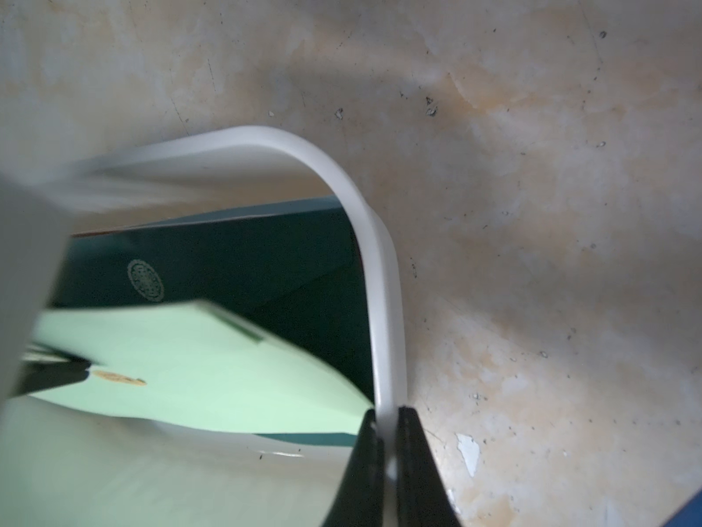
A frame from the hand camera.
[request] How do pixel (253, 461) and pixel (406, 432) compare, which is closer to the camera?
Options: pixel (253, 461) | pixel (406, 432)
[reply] pixel (406, 432)
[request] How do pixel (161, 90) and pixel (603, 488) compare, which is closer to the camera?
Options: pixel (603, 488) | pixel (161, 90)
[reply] pixel (603, 488)
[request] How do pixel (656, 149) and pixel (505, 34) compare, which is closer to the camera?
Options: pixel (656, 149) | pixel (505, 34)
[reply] pixel (656, 149)
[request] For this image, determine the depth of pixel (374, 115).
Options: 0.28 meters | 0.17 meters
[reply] 0.17 meters
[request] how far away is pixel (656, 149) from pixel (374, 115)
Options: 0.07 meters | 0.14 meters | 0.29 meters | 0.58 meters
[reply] 0.14 meters
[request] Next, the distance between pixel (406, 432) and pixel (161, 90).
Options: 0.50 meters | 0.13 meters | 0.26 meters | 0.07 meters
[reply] 0.26 meters
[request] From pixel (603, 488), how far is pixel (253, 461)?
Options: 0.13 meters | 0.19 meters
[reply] 0.19 meters
